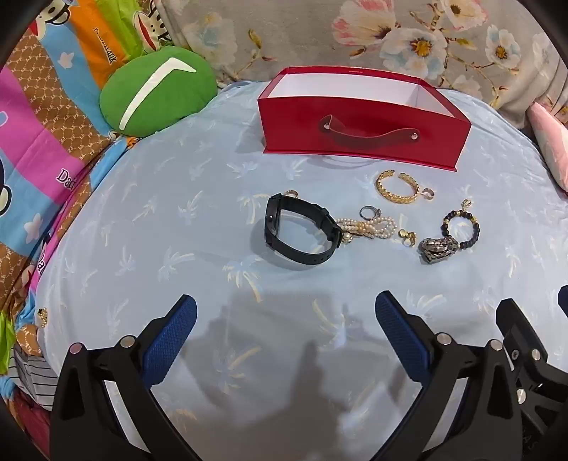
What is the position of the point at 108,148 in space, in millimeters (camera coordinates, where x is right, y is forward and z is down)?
(-473, 413, -220)

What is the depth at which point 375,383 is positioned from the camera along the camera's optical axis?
0.437 feet

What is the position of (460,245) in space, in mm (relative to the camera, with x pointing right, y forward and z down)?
(197, 186, 18)

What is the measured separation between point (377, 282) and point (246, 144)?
302 millimetres

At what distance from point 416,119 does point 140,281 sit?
0.413m

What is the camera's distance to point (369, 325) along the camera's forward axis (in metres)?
0.165

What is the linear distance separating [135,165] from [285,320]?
449 millimetres

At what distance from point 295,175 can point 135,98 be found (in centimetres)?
51.1

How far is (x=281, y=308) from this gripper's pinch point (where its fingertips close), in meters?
0.065

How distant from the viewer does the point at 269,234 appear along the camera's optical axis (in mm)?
197

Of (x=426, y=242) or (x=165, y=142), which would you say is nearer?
(x=426, y=242)

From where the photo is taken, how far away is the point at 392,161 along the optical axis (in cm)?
29.1

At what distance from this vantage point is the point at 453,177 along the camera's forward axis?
0.261 metres

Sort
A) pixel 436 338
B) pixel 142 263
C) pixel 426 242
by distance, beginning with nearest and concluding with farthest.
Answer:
pixel 436 338, pixel 426 242, pixel 142 263

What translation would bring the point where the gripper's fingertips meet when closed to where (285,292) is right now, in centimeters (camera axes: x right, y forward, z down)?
(0.2, 6.3, 2.2)

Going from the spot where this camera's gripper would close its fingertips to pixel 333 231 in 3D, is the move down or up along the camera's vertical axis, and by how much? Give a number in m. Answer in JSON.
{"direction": "up", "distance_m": 0.034}

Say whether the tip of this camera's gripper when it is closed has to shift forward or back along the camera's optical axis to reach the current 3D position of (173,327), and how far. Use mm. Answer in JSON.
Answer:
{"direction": "back", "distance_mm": 50}

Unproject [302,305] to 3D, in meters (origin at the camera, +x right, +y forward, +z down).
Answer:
(0.016, 0.184, 0.066)

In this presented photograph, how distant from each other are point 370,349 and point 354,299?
0.159ft

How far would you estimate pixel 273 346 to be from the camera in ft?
0.541

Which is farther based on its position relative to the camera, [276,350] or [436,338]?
[276,350]

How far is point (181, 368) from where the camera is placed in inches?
6.09

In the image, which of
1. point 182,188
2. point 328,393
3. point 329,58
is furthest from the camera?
point 329,58

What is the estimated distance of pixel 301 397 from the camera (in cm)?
13.6

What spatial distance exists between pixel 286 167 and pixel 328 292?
187 mm

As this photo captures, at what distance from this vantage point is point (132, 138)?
0.459 m
